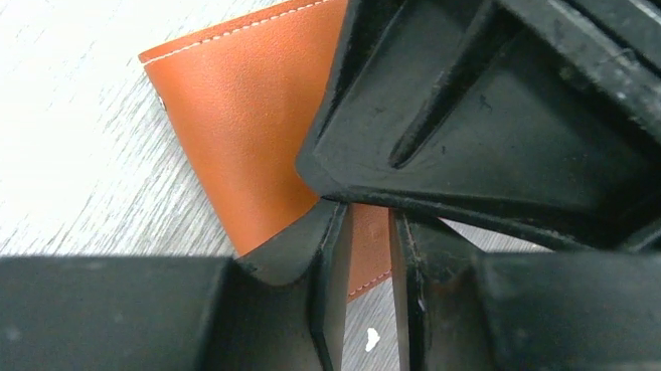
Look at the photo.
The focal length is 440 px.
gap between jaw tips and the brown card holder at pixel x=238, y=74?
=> around 5.6 centimetres
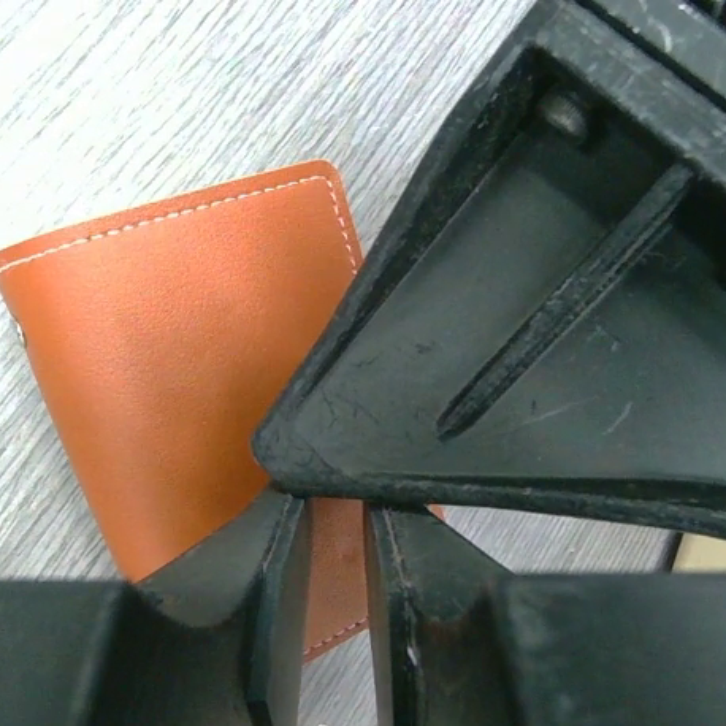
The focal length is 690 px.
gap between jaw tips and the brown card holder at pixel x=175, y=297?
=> around 5.0 centimetres
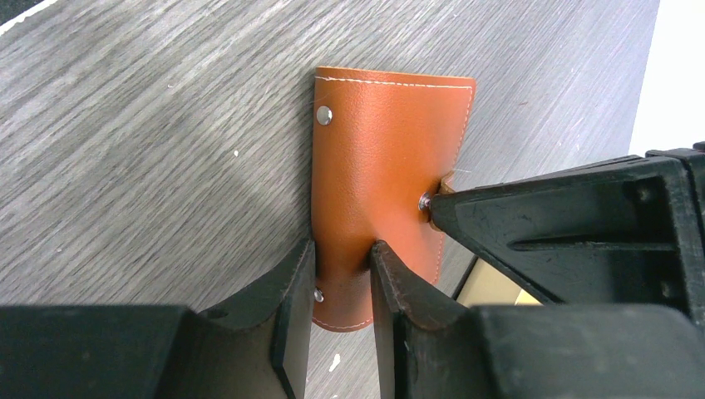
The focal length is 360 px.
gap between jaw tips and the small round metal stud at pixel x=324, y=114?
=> around 5.5 centimetres
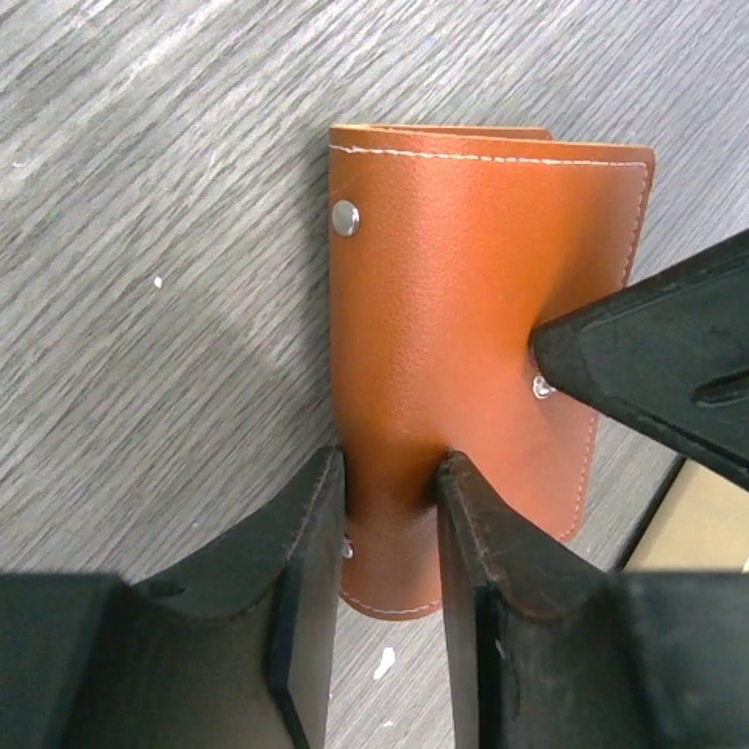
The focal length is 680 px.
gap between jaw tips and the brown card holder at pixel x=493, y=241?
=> around 5.4 centimetres
